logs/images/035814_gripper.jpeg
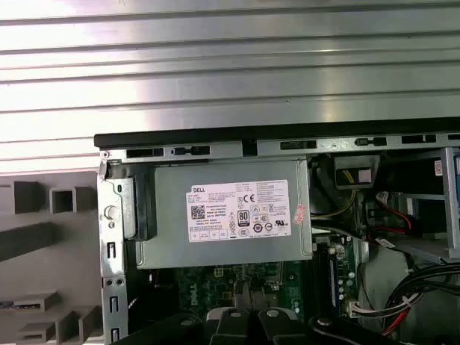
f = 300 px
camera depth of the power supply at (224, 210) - 22.4 centimetres
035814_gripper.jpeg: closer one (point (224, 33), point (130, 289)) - point (130, 289)
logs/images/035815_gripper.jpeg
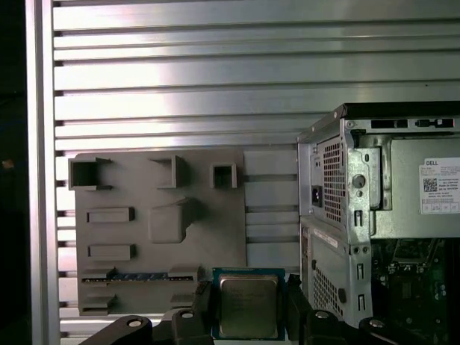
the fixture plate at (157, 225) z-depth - 23.9 centimetres
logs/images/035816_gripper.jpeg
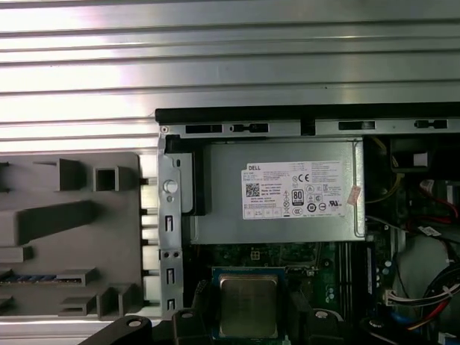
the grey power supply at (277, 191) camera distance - 22.5 centimetres
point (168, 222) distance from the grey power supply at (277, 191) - 8.4 centimetres
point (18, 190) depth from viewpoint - 38.3 centimetres
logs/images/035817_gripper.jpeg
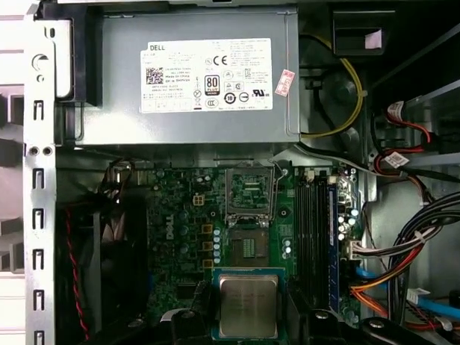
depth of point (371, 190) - 31.7 centimetres
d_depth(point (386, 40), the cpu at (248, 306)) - 2.9 centimetres
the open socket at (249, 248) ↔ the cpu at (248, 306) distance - 16.6 centimetres
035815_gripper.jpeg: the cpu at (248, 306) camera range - 14.6 centimetres
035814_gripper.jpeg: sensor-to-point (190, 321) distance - 10.0 centimetres
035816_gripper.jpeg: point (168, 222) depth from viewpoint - 21.3 centimetres
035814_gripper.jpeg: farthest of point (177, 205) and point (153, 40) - point (153, 40)
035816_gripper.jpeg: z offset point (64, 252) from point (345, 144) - 15.5 centimetres
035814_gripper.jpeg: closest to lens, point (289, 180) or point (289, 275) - point (289, 180)
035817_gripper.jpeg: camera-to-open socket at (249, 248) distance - 31.1 centimetres
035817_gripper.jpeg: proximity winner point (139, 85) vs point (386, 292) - point (139, 85)
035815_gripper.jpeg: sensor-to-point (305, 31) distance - 38.6 centimetres
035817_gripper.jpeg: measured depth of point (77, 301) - 16.7 centimetres
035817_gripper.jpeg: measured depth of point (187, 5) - 17.5 centimetres
